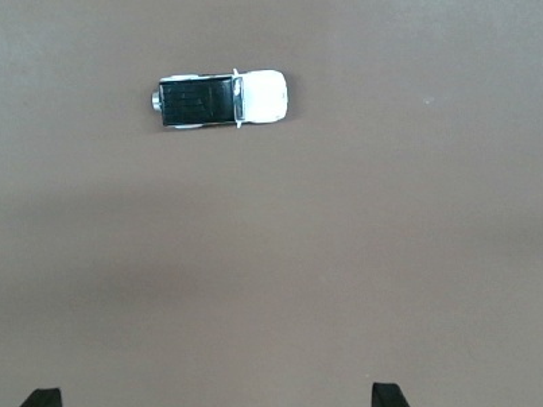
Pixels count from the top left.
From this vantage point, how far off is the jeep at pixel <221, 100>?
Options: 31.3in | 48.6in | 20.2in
20.2in
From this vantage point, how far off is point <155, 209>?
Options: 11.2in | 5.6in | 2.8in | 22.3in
22.3in
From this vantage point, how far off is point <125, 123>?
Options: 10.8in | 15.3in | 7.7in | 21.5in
21.5in
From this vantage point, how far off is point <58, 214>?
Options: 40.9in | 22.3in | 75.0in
22.3in
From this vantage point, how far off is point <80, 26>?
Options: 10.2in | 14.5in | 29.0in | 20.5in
20.5in
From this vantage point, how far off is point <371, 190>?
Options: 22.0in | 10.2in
22.0in
